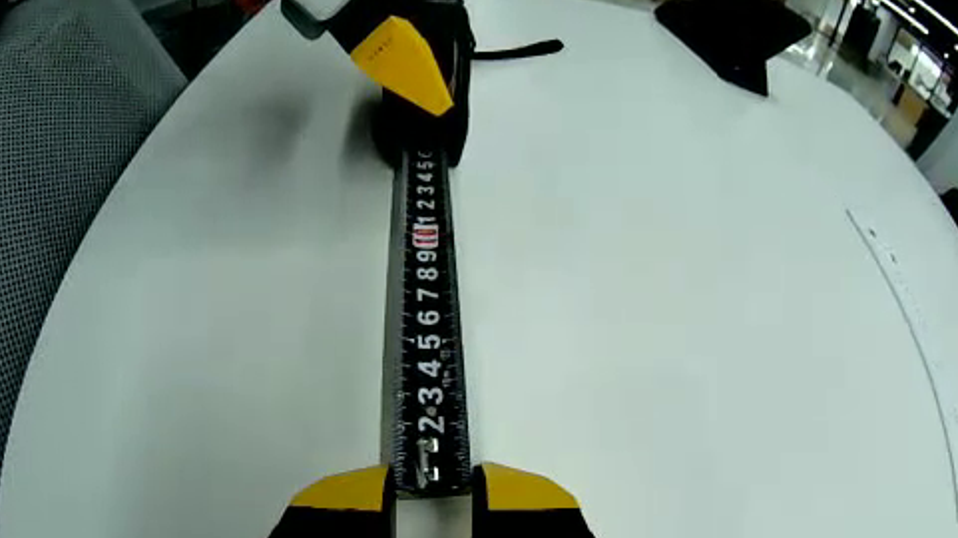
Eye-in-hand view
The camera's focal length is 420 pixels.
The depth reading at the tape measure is 14cm.
